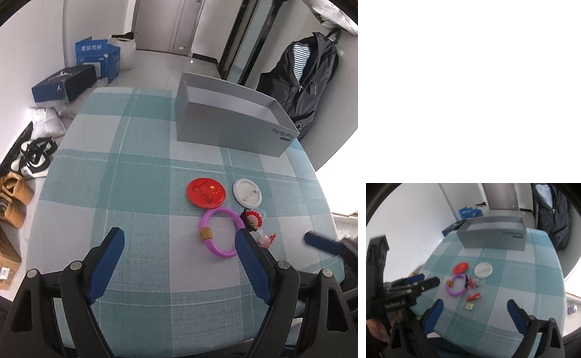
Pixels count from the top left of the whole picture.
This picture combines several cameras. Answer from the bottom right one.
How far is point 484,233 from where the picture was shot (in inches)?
7.16

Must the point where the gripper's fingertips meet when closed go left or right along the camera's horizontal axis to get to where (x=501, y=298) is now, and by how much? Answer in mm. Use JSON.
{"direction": "right", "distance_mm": 47}

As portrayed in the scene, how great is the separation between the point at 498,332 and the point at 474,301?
0.078m

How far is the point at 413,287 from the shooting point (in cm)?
9.3

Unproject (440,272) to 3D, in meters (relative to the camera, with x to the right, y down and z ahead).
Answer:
(-0.105, -0.011, 0.229)

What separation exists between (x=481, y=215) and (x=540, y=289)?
151.2 cm

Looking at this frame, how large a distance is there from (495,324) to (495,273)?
10.5cm

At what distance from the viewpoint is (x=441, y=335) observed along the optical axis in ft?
0.432

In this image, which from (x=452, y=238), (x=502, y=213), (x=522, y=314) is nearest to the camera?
(x=522, y=314)

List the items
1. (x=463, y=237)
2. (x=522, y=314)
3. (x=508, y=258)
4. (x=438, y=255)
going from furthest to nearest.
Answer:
(x=438, y=255) → (x=463, y=237) → (x=508, y=258) → (x=522, y=314)

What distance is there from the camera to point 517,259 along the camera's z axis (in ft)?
0.583

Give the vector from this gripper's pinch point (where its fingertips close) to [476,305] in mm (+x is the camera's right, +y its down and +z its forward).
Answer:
(0, 18, 23)

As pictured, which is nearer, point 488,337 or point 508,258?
point 488,337

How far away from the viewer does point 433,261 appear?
0.272 meters

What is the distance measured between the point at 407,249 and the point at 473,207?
1524mm

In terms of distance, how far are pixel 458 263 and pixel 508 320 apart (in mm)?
186

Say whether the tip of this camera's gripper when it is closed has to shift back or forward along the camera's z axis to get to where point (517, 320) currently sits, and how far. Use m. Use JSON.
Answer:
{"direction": "back", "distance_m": 0.059}

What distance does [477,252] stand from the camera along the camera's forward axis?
22.8 cm

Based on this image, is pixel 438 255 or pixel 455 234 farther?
pixel 455 234

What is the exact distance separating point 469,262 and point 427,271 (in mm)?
163

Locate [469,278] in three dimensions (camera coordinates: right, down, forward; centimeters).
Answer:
(-1.2, 0.5, 16.6)

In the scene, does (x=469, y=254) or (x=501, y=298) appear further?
(x=469, y=254)

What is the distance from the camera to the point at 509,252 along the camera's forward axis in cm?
19.5

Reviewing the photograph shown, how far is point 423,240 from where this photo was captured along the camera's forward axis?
804mm

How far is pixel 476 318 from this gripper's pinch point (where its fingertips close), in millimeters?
42

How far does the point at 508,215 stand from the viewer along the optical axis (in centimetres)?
133.3

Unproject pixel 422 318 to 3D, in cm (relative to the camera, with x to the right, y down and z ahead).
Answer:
(-5.3, 4.1, 6.1)
